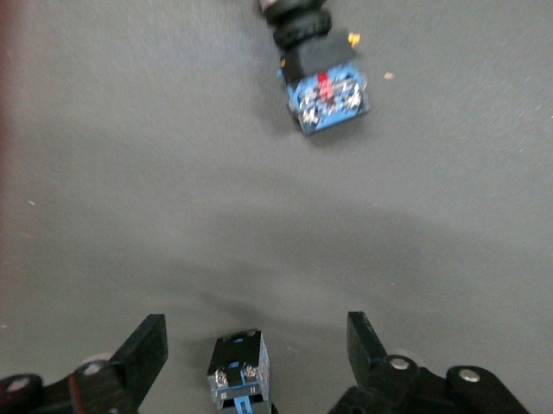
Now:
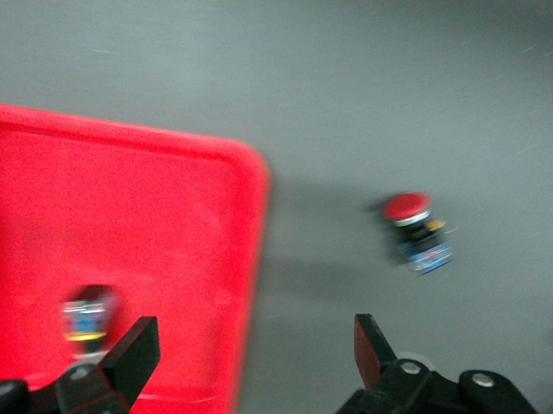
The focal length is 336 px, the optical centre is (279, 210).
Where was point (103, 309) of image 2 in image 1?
out of view
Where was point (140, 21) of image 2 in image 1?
out of view
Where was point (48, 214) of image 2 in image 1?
out of view
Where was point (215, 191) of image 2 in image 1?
out of view
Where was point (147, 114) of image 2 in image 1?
out of view
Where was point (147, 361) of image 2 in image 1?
on the gripper
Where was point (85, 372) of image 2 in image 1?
on the gripper
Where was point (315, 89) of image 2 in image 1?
out of view
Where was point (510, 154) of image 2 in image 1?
out of view
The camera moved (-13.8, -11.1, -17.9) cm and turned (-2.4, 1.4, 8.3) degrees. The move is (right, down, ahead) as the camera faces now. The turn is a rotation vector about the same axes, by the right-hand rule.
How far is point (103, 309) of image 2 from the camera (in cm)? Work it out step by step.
In image 1: out of view, so can't triangulate
Depth by eye ~ 33.2 cm
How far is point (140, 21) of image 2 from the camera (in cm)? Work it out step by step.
In image 1: out of view, so can't triangulate
Depth by eye ~ 28.1 cm
